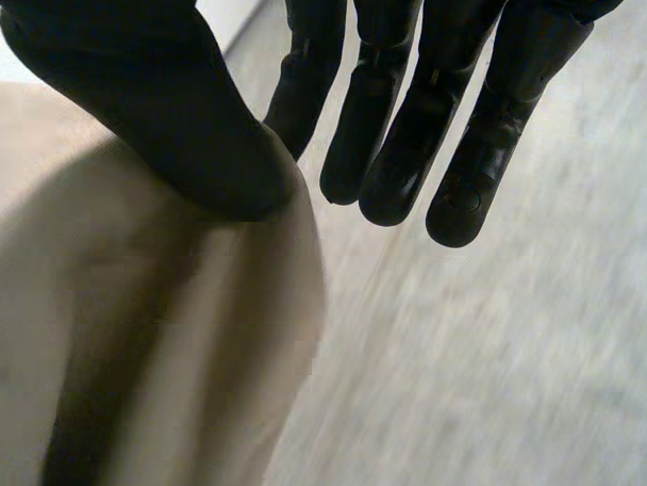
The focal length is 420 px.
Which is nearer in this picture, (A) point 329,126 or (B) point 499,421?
(B) point 499,421

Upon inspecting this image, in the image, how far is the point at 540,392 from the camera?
0.500m

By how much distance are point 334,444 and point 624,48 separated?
788 mm

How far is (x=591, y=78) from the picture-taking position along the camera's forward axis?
0.690 metres

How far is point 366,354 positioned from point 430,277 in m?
0.143

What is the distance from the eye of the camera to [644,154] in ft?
1.976

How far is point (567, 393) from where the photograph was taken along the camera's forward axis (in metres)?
0.491

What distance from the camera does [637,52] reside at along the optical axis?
0.687 m

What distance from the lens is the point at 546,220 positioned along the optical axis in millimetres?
598

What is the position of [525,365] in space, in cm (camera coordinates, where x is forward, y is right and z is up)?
(51.8, 24.9, -15.1)

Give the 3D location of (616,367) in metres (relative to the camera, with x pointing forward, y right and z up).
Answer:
(0.489, 0.344, -0.146)

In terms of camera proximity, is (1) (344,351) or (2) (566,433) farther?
(1) (344,351)

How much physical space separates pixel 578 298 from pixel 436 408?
0.231 metres

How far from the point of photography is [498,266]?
0.587 m

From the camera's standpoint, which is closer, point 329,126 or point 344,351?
point 344,351

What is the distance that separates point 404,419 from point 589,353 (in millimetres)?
237

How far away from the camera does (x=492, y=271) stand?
586 mm
